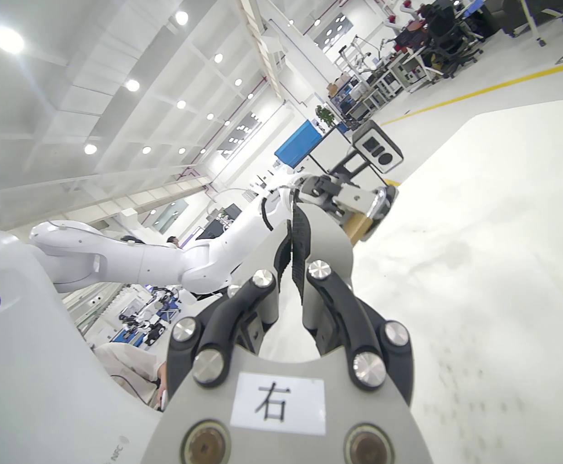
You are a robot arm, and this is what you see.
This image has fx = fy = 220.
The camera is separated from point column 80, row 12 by 2.1 metres.
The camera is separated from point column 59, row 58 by 2.3 metres.
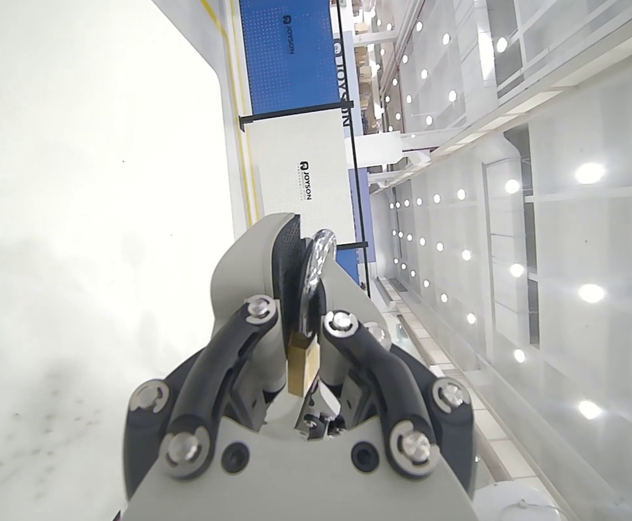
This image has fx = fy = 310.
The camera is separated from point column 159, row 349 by 0.4 metres.
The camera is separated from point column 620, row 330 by 3.6 metres.
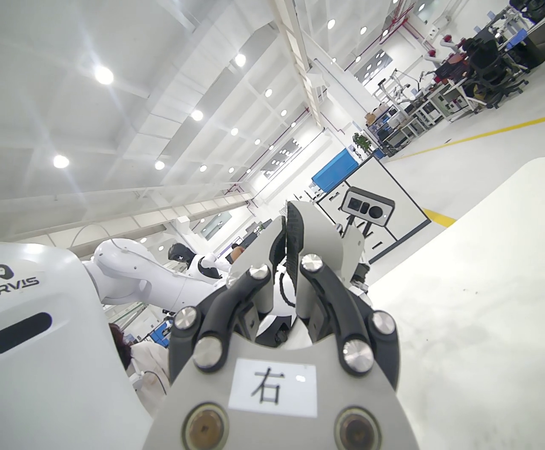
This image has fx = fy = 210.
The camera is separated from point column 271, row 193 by 6.3 metres.
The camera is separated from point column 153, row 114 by 3.4 metres.
